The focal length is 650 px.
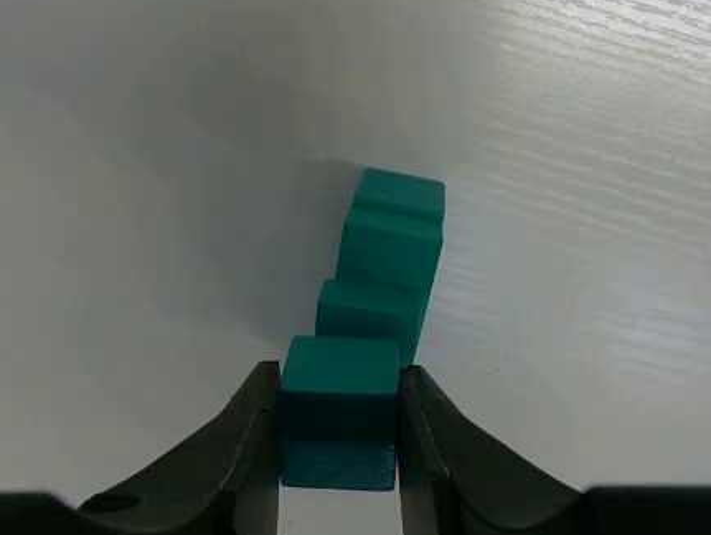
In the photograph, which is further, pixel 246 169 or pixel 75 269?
pixel 75 269

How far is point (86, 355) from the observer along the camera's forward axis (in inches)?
9.33

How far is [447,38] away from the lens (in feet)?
0.571

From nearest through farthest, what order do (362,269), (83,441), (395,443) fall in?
(395,443), (362,269), (83,441)

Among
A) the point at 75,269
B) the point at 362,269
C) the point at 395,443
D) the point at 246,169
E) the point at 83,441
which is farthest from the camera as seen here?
the point at 83,441

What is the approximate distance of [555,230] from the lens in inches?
7.62

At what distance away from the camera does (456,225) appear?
7.75 inches

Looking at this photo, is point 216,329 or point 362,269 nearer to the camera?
point 362,269

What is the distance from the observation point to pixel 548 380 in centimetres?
21.7

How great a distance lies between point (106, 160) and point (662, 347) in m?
0.185

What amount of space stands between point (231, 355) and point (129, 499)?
157 mm

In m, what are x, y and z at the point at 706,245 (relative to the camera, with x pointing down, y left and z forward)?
(-0.007, -0.103, 0.190)

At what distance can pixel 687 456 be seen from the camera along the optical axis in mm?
223

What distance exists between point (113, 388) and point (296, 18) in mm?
151

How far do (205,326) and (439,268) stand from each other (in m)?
0.083

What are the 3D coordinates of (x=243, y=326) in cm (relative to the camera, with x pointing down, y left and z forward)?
(2.0, 3.8, 22.2)

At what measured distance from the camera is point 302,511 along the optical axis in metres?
0.259

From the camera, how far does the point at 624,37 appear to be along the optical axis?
0.552 feet

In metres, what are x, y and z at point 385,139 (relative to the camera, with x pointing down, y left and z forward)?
(-0.037, -0.009, 0.188)

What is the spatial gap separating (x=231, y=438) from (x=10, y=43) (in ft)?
0.506

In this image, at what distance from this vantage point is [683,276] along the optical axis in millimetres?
195

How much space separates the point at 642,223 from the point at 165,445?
0.619 ft
